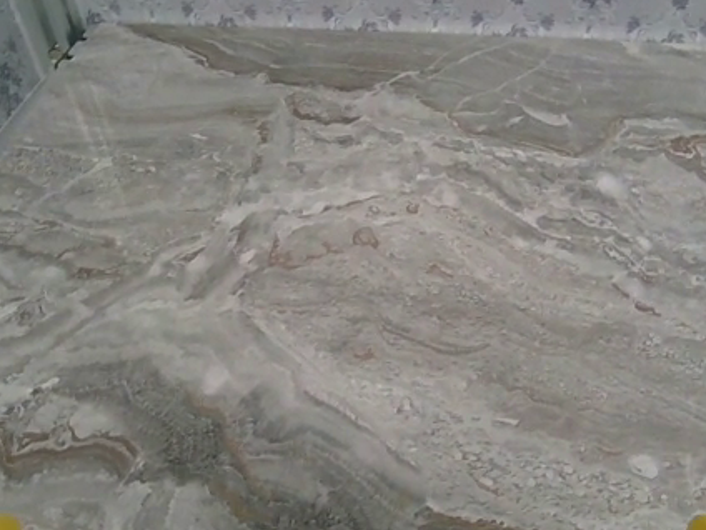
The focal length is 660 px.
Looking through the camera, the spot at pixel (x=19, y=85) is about 0.532 m away.
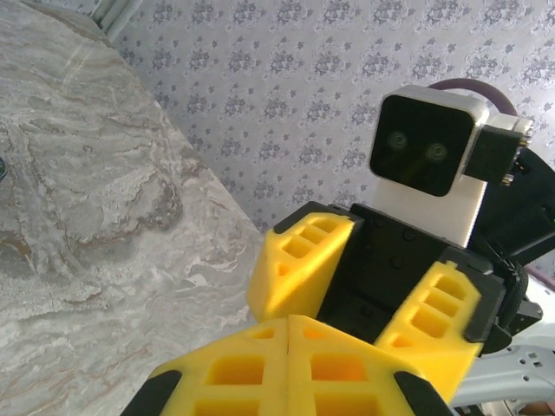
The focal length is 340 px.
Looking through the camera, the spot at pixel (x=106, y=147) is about 0.487 m away.
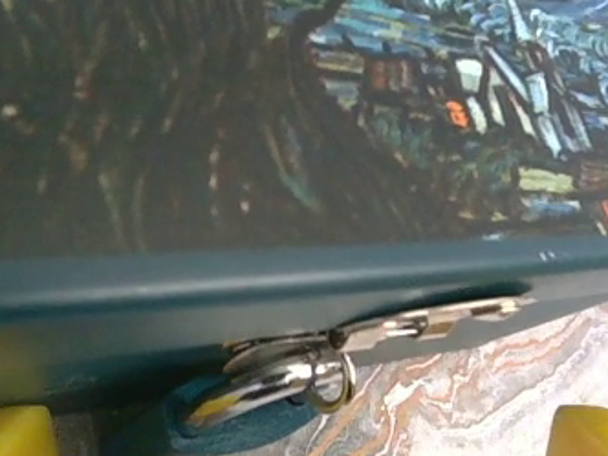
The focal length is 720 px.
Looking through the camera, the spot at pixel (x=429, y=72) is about 0.064 m away.
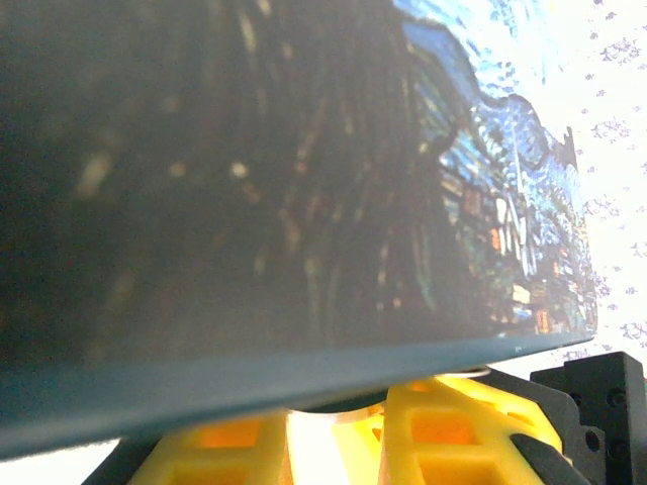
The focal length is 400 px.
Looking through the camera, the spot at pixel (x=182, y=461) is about 0.056 m away.
